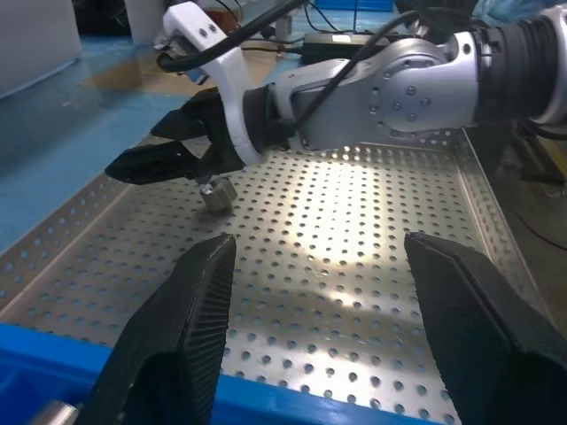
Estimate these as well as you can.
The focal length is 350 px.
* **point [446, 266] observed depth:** 80 mm
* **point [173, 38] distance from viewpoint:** 231 mm
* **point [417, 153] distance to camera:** 466 mm
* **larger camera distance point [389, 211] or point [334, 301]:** Point [389, 211]
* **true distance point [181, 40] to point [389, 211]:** 259 mm
